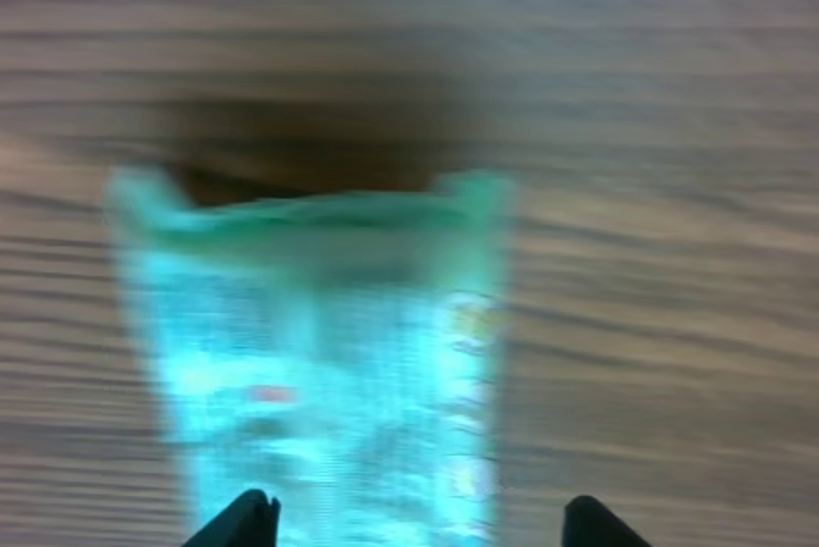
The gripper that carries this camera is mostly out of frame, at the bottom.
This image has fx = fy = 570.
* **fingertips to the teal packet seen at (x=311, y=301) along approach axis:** 0.035 m
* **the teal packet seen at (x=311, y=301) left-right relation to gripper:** left
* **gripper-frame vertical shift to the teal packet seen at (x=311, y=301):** 0.025 m up
